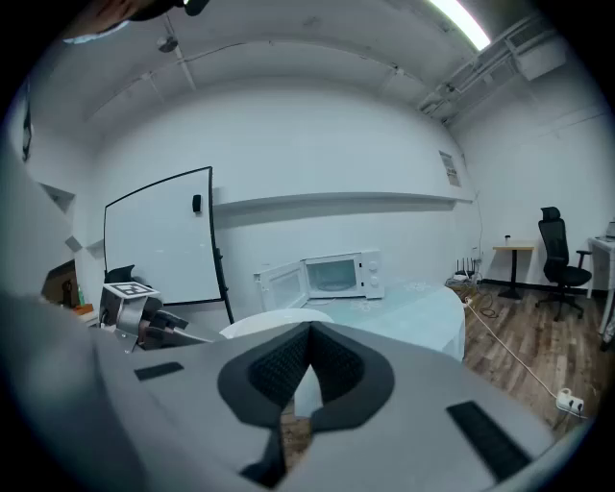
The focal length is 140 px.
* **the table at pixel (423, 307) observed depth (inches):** 20.4
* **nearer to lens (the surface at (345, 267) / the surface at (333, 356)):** surface at (333, 356)
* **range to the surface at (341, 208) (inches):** 51.3
